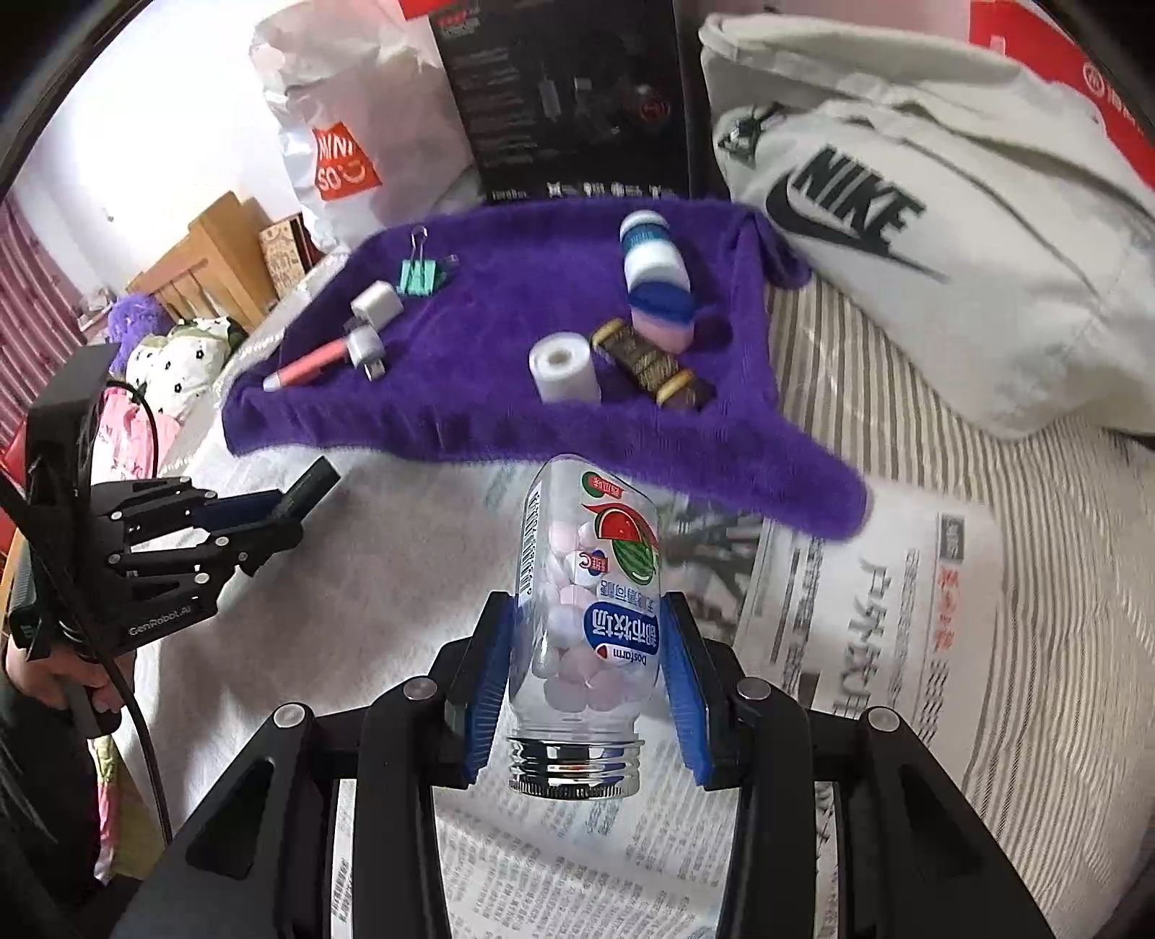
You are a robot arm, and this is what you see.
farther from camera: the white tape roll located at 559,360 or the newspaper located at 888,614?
The white tape roll sits farther back.

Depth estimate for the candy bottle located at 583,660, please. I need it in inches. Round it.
Approximately 4 inches.

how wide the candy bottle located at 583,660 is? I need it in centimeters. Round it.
Around 3 centimeters, I'd say.

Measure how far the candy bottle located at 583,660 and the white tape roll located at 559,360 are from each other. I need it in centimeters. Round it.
About 15 centimeters.

